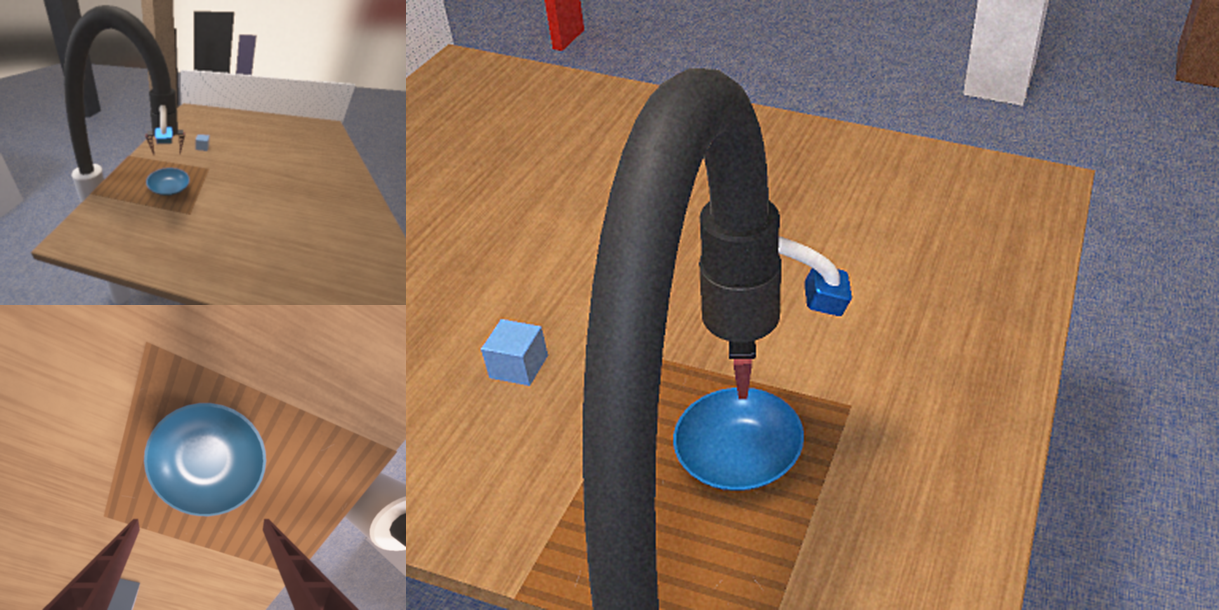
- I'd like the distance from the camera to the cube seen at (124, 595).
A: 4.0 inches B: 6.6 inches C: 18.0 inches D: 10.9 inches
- D: 10.9 inches
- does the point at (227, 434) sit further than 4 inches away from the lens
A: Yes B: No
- A: Yes
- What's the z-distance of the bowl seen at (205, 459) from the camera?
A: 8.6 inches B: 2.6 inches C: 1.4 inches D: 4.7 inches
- A: 8.6 inches
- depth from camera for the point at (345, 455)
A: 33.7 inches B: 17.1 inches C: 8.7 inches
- C: 8.7 inches
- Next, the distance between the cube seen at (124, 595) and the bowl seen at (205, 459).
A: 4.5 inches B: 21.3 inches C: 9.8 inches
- C: 9.8 inches
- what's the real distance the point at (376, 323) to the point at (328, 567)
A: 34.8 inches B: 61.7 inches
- B: 61.7 inches
